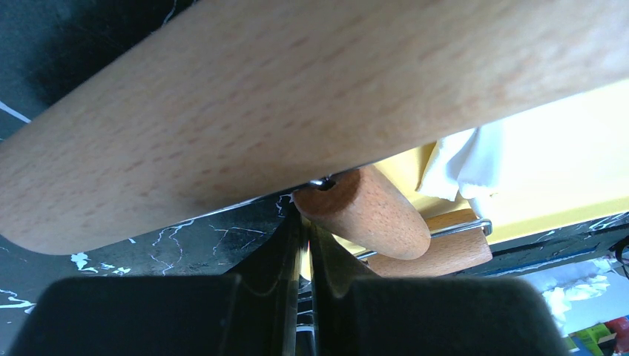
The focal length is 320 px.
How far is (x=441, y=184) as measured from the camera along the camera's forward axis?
14.2 cm

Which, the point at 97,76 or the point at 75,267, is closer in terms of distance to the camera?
the point at 97,76

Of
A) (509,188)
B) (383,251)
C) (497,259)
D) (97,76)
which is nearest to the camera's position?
(97,76)

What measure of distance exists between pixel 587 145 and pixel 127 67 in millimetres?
200

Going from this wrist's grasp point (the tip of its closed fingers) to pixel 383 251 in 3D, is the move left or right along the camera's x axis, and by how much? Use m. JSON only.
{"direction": "right", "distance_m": 0.032}

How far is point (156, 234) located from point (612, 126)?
210 mm

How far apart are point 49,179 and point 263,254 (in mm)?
54

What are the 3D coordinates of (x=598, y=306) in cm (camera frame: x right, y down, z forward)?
(72.5, 31.4, 79.2)

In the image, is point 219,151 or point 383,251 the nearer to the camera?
point 219,151

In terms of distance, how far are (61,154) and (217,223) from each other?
7.8 cm

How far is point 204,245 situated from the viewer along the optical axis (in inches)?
5.93

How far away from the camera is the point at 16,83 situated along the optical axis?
0.223 ft

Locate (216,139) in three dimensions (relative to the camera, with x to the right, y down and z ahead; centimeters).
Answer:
(-1.7, -0.8, 6.0)

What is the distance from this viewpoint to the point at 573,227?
30.9 cm

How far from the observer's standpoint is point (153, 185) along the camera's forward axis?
6.7 cm

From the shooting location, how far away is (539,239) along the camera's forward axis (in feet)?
1.043

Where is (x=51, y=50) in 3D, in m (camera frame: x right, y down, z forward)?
(-0.052, -0.027, 0.064)

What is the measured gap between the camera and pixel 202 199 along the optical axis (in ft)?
0.230

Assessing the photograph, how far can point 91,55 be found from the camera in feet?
0.221

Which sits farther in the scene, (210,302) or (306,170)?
(306,170)

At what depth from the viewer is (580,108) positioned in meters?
0.130

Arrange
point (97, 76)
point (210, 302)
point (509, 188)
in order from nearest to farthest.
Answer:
1. point (210, 302)
2. point (97, 76)
3. point (509, 188)

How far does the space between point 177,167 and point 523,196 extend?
205mm

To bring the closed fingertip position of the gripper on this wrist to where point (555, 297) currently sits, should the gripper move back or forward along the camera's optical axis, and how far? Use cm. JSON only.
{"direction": "forward", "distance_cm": 66.8}

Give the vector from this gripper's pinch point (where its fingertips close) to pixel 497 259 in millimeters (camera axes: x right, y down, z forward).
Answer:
(213, 70, 206)

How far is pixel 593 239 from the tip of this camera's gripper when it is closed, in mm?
427
